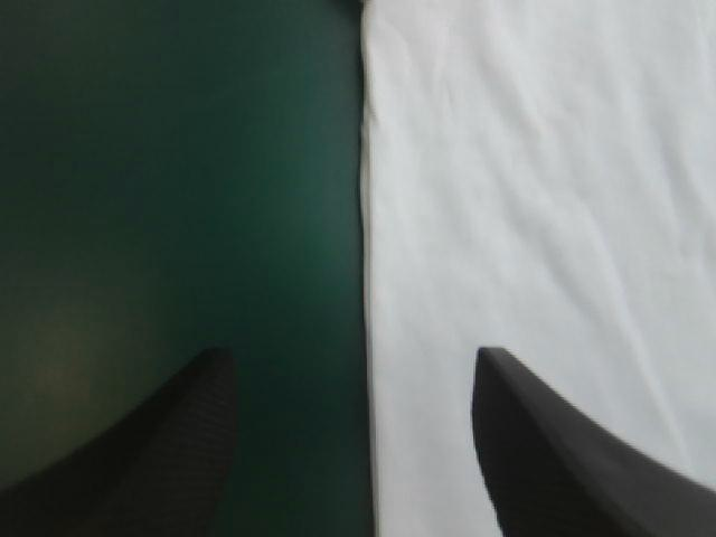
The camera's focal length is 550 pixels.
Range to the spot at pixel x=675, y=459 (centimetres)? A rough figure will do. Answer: 18
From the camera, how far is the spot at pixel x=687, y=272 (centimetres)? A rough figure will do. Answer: 18
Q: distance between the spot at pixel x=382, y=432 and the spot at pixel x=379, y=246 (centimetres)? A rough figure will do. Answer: 6
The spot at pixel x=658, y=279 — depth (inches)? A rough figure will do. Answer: 7
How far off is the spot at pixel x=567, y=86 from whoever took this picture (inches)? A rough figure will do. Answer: 7
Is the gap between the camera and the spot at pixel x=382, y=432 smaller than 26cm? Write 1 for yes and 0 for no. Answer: 1
